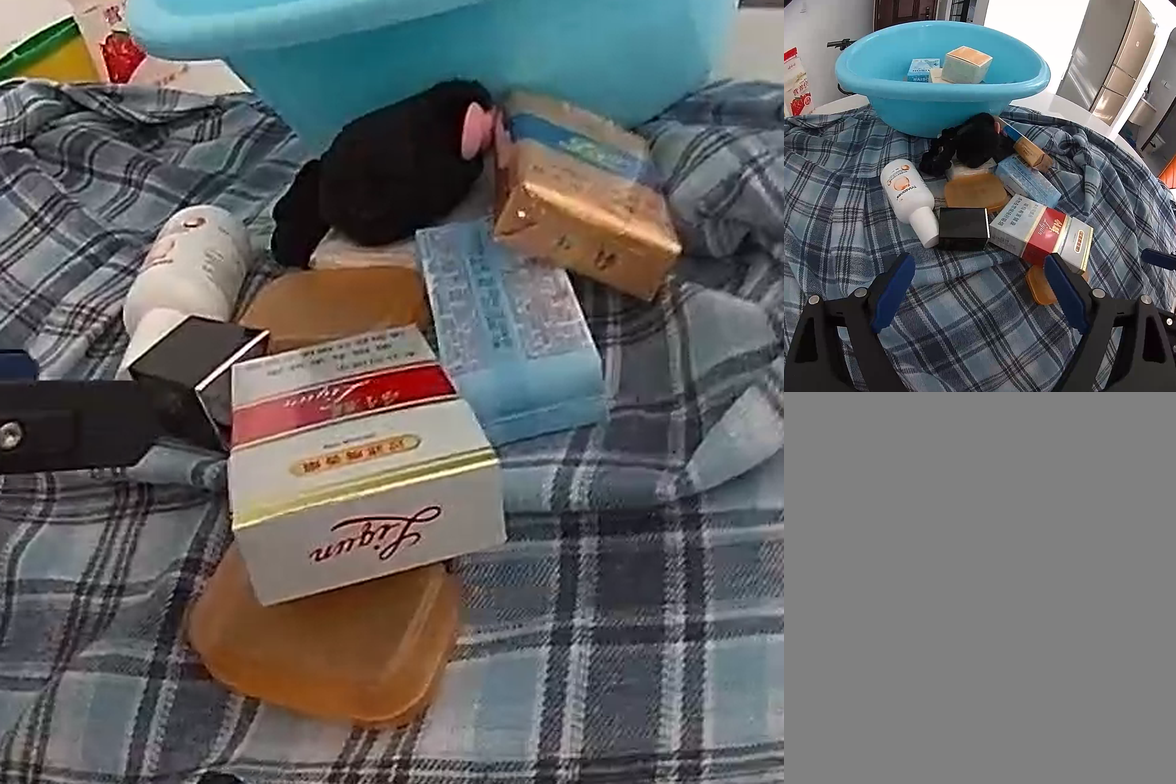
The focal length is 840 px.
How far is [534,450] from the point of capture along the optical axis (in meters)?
0.209

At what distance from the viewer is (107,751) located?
0.615 feet

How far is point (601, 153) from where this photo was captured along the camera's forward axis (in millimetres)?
259

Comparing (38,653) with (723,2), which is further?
(723,2)

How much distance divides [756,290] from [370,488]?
14.4 cm

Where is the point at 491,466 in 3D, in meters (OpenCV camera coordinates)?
(0.020, 0.015, 0.165)

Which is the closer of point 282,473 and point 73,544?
point 282,473

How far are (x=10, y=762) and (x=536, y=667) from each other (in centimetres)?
14.4

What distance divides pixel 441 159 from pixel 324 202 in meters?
0.043

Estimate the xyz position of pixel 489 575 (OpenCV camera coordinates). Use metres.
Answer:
(0.023, 0.044, 0.193)

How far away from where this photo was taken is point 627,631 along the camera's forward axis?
6.68 inches

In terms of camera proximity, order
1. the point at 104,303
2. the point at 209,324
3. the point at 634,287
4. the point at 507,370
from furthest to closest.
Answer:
the point at 104,303 > the point at 209,324 > the point at 634,287 > the point at 507,370

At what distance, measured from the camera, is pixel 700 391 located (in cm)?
20.9

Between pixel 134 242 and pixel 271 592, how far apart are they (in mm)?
270

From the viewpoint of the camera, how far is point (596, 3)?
10.20 inches

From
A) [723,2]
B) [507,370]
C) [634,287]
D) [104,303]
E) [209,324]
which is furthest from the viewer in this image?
[104,303]

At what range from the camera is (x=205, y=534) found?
0.230 metres

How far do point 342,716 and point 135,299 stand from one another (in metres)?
0.178

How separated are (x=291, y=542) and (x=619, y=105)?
23.4 centimetres

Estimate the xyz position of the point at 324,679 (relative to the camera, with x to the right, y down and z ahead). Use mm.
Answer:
(-15, 59, 165)

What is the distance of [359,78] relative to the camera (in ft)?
0.949

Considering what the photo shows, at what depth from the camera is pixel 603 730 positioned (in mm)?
155
